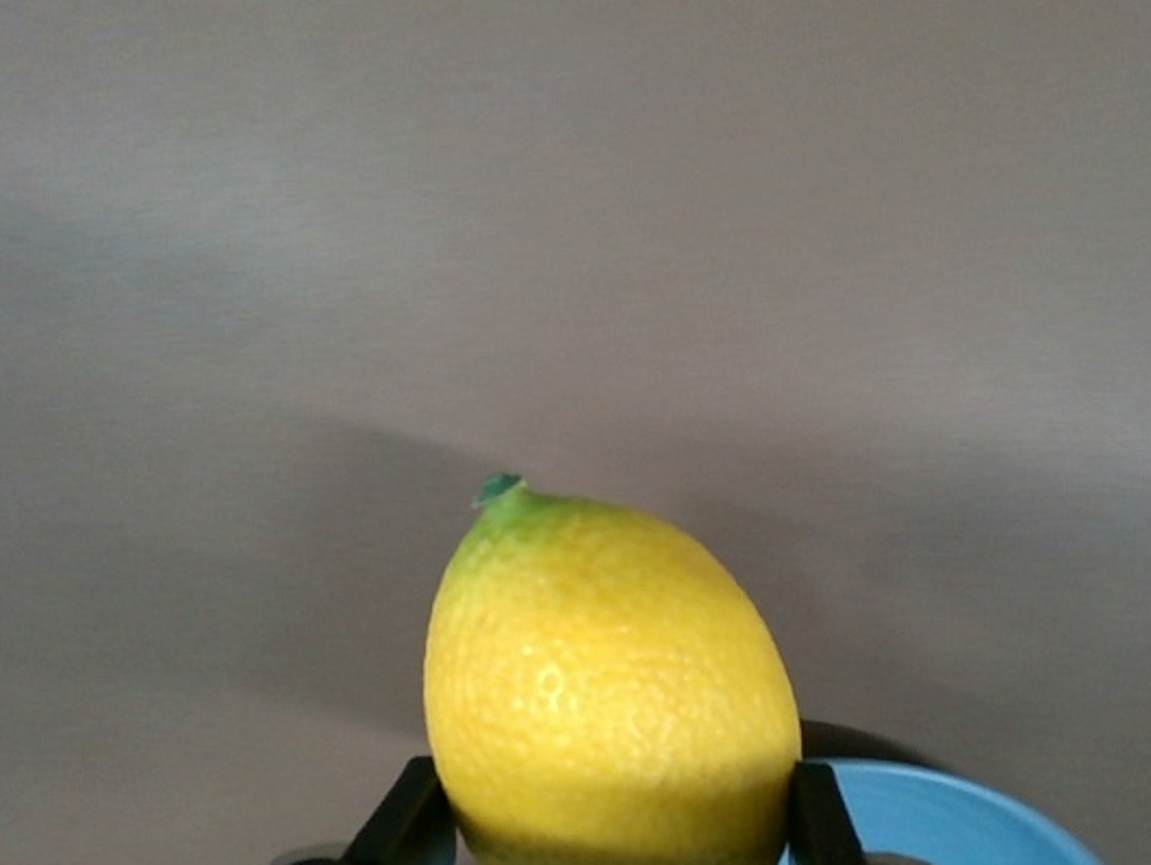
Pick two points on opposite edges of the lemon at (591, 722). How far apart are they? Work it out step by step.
True size ≈ 6.0 cm
Endpoints: (426, 676), (790, 779)
Size in the image = √((790 - 426)² + (779 - 676)²) = 378 px
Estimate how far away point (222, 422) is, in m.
0.217
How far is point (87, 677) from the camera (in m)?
0.225
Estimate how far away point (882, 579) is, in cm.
23.8
